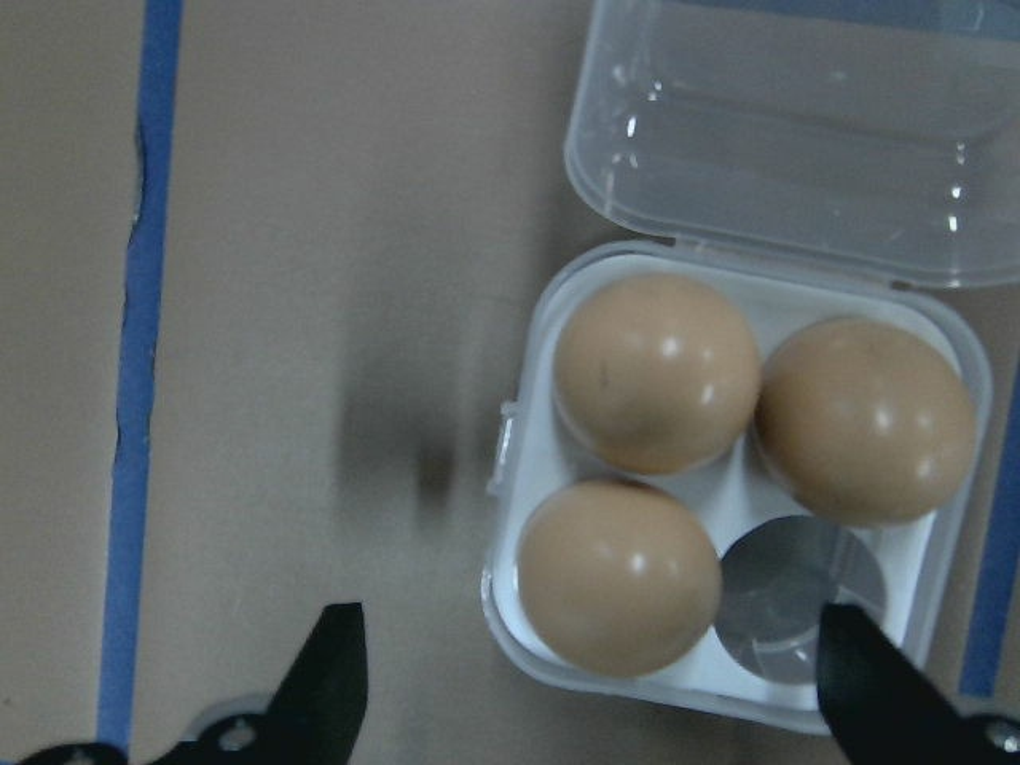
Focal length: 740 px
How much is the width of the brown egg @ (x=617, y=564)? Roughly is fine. about 4 cm
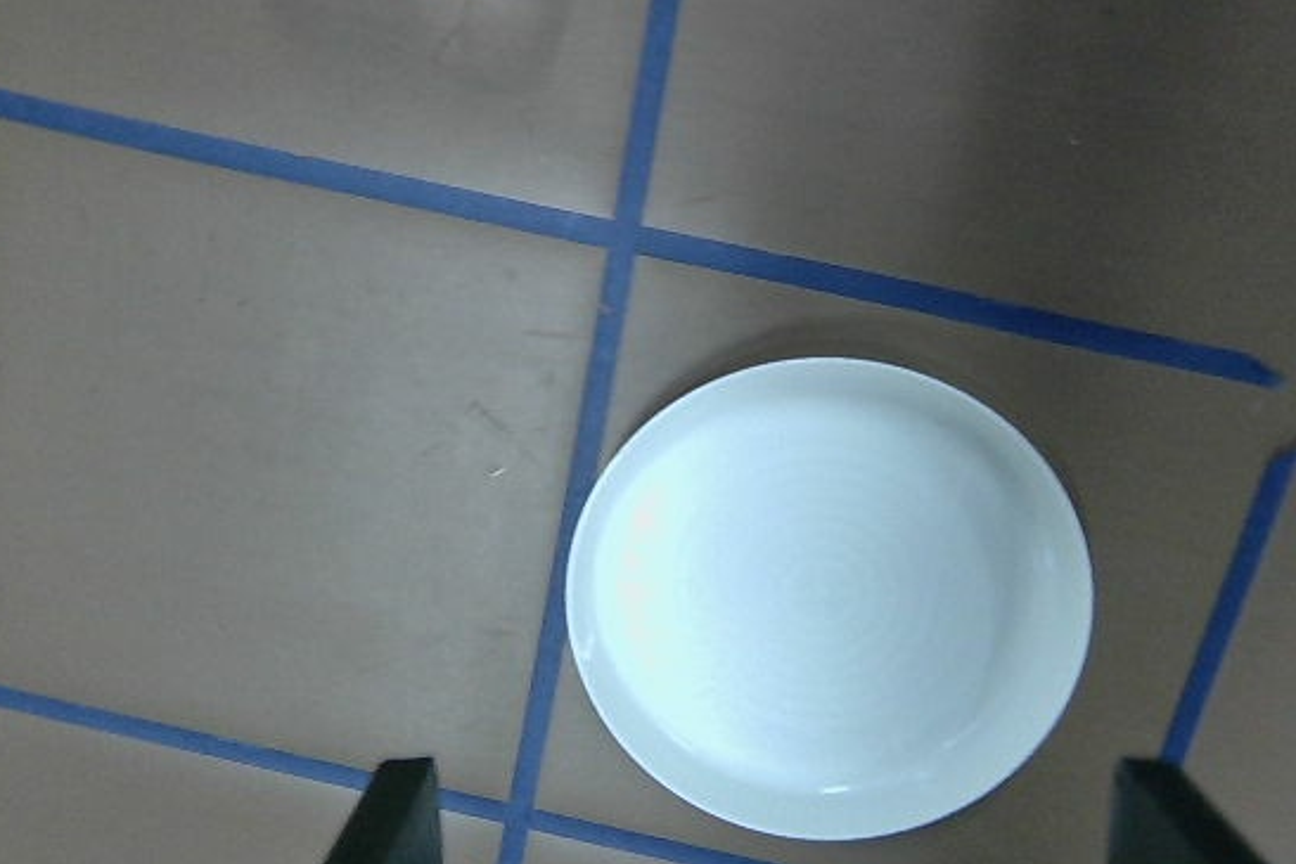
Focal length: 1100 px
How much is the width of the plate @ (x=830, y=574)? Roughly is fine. about 19 cm
